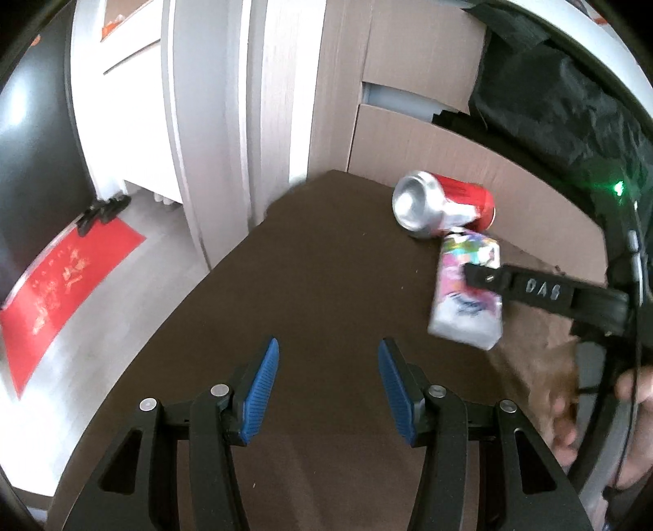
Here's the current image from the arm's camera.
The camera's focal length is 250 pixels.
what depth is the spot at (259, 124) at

About 19.0 centimeters from the camera.

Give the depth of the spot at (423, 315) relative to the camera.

The depth is 17.0 centimeters.

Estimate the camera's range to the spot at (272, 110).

Roughly 19.2 centimeters from the viewpoint.

